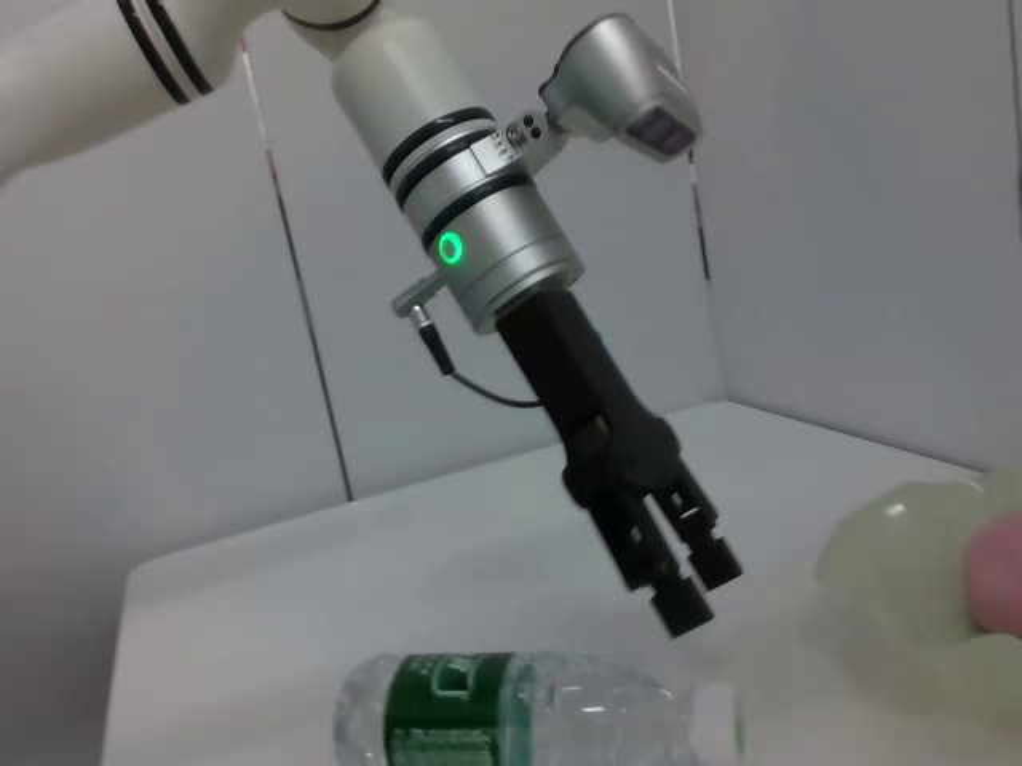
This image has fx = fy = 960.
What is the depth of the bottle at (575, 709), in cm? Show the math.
Actual span ≈ 18.2 cm
Endpoints: (337, 709), (736, 709)
Span in the image = 736 - 337 = 399 px
Distance = focal length × actual span / span in the image = 960 × 18.2 / 399 = 43.8 cm
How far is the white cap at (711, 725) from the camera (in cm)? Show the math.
Actual span ≈ 2.0 cm
Endpoints: (692, 725), (743, 725)
Span in the image = 743 - 692 = 51 px
Distance = focal length × actual span / span in the image = 960 × 2.0 / 51 = 37.6 cm
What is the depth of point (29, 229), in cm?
79.0
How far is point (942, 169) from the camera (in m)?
0.658
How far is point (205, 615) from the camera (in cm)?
70.9
